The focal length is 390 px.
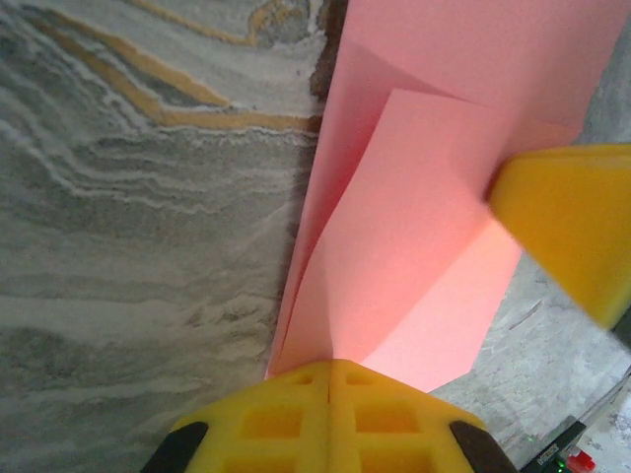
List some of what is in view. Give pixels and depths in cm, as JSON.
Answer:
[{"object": "paper", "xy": [414, 246], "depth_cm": 9.0}]

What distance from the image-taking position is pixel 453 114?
7.8 cm

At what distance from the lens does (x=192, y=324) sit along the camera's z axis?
0.06m

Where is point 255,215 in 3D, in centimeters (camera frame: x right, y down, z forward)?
(-1.0, -0.3, 6.2)

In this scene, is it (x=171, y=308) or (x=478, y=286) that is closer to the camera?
(x=171, y=308)

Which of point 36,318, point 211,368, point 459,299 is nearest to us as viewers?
point 36,318

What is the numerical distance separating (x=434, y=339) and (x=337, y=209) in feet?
0.22

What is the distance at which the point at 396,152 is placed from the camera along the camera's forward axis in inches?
2.89

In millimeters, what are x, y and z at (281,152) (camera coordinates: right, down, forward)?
(-6, -13, 60)

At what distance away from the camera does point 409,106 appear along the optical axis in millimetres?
70

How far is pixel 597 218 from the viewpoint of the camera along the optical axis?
0.08 meters

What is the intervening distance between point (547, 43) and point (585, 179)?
0.03 metres

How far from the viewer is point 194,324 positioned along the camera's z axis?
0.06 meters

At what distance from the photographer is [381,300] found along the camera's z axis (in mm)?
92

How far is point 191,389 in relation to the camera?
7.0cm

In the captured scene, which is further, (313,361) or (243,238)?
(313,361)

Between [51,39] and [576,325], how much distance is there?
0.891ft

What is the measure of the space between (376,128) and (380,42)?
0.045ft
